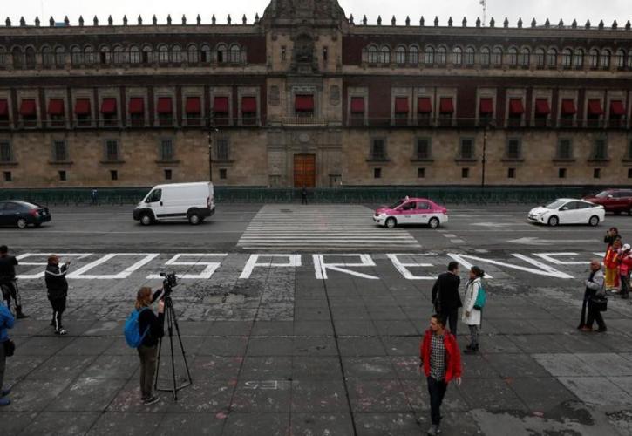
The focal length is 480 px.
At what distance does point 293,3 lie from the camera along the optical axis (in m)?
46.5

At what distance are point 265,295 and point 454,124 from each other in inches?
1615

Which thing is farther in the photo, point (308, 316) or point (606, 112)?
point (606, 112)

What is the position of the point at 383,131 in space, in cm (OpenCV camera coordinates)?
(683, -883, 4847)

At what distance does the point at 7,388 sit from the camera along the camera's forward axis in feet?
24.5

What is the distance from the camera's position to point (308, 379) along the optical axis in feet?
25.5

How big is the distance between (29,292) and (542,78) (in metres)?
50.8

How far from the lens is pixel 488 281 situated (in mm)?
14539

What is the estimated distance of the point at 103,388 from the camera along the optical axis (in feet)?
24.5

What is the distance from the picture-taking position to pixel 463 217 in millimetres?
30828

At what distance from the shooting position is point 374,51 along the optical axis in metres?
48.2

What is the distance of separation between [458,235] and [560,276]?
867 cm

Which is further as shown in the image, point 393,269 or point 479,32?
point 479,32

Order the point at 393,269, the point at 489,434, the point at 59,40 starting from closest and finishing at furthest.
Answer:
the point at 489,434 < the point at 393,269 < the point at 59,40

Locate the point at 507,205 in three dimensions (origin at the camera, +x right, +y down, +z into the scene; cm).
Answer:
(1571, -104, 3900)

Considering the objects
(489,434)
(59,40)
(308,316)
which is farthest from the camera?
(59,40)

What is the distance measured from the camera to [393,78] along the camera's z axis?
48312 millimetres

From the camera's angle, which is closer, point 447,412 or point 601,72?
point 447,412

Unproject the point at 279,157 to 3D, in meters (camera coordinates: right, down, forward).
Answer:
(-3.69, -6.10, 47.97)

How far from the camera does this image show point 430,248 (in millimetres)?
20391

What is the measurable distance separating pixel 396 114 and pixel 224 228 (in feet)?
93.3

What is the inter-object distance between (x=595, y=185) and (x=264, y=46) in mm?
37250

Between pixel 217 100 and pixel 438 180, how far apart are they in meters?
23.9
